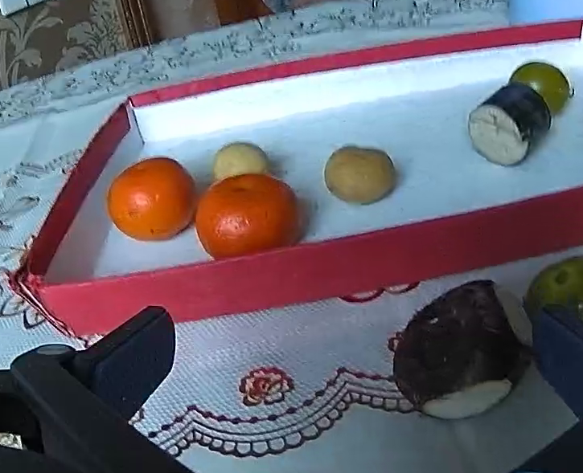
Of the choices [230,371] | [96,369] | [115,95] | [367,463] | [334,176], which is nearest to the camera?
[96,369]

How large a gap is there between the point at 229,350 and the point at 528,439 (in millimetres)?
112

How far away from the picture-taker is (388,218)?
27.1cm

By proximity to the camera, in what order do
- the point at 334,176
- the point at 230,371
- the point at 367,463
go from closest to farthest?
the point at 367,463 < the point at 230,371 < the point at 334,176

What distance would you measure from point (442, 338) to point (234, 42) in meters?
0.469

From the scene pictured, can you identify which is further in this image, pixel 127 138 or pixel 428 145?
pixel 127 138

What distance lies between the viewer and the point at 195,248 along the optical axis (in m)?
0.282

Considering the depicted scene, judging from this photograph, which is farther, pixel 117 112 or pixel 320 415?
pixel 117 112

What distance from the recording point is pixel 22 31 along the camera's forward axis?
0.885 metres

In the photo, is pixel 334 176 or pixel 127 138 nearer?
pixel 334 176

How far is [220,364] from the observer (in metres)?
0.218

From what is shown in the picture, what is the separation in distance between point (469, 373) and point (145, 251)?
177mm

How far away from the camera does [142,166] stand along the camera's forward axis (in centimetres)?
28.3

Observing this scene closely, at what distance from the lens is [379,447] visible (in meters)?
0.175

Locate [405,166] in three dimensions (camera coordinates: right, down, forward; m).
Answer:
(0.059, -0.036, 0.306)

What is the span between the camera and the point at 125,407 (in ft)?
0.367

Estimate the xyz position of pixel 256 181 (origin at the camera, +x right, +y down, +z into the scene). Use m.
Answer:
(-0.015, -0.023, 0.257)

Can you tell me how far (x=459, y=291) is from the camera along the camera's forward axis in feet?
0.591

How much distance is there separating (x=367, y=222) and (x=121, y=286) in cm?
11.4

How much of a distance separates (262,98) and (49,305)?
209 mm

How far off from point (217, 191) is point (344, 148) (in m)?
0.064

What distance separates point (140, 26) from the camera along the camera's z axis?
107.9 centimetres

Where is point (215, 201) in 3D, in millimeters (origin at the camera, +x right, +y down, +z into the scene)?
(-32, -14, 252)
